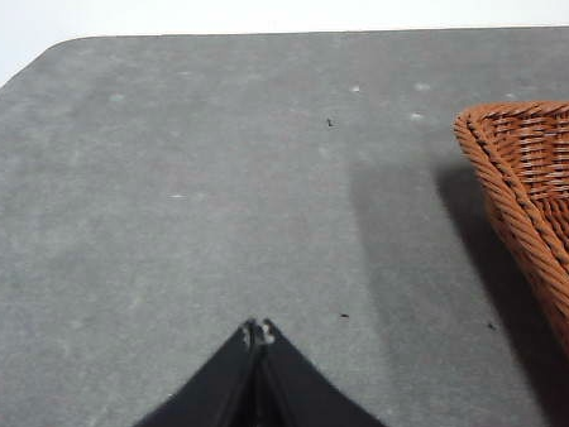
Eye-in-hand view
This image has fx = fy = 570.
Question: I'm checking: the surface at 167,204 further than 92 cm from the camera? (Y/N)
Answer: N.

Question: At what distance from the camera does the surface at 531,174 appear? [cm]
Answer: Approx. 38 cm.

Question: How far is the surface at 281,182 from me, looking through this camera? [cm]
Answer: Approx. 42 cm.

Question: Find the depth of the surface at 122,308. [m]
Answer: Approx. 0.31 m.

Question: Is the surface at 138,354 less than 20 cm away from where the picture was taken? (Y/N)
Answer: N.

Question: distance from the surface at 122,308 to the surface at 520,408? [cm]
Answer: Approx. 20 cm.

